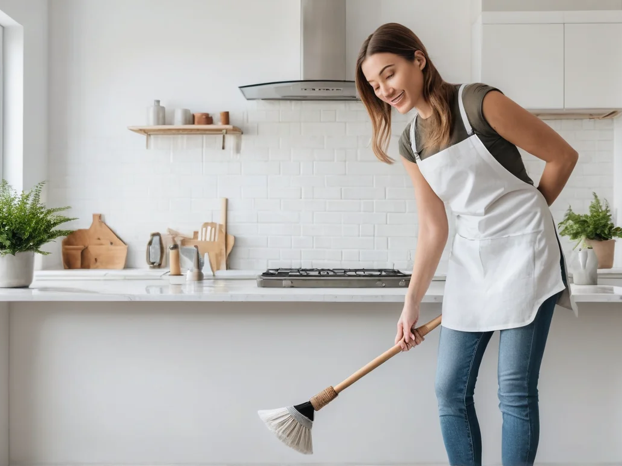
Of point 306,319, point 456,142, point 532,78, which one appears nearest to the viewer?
point 456,142

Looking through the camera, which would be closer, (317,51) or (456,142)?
(456,142)

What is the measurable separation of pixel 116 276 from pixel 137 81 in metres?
1.32

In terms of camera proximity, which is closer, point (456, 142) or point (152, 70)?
point (456, 142)

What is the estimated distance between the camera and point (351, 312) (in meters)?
2.19

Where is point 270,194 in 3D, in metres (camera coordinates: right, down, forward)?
(-0.26, -0.25, 3.54)

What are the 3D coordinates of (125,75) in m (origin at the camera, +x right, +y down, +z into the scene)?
(-1.19, -1.01, 3.52)

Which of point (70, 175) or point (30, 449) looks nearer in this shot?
point (30, 449)

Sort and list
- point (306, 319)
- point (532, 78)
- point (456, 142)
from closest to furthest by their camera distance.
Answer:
point (456, 142)
point (306, 319)
point (532, 78)

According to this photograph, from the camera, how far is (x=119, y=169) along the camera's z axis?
3.54 meters

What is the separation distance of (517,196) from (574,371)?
102 centimetres

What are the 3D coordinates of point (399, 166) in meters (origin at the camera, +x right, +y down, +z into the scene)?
(0.57, -0.43, 3.51)

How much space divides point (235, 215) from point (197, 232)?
0.27m

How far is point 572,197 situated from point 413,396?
203 centimetres

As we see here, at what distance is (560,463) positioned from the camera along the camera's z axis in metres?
2.20

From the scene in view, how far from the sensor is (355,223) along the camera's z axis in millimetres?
3530

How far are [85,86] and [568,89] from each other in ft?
9.72

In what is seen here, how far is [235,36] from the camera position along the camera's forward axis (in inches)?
138

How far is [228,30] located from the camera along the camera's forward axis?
11.5 feet

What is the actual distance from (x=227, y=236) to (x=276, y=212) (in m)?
0.35

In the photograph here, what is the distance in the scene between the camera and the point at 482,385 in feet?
7.13

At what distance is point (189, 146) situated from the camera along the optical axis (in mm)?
3542

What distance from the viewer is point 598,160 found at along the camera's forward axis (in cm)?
350
